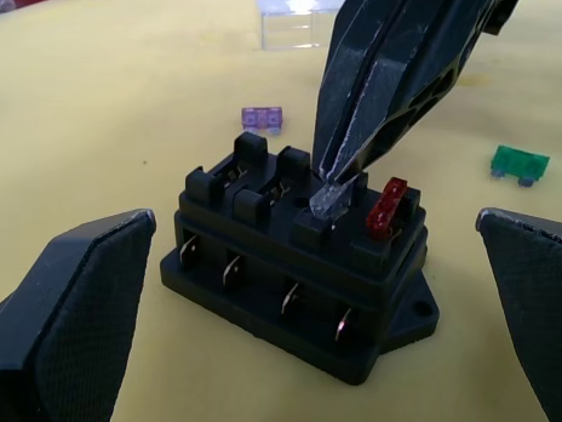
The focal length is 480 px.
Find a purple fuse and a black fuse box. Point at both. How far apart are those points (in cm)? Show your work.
Purple fuse: pixel (256, 118), depth ≈ 22.3 cm
Black fuse box: pixel (337, 296), depth ≈ 11.5 cm
Offset in the image plane ≈ 6.2 cm
Depth offset = 22.3 - 11.5 = 10.8 cm
Distance = sqrt(offset in the image plane^2 + depth offset^2) = sqrt(6.2^2 + 10.8^2) = 12.5 cm
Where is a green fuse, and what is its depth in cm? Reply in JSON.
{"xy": [528, 166], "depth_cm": 18.3}
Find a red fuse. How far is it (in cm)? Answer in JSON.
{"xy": [380, 218], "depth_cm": 11.3}
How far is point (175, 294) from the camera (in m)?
0.144
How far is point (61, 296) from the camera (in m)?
0.064
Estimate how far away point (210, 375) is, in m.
0.122
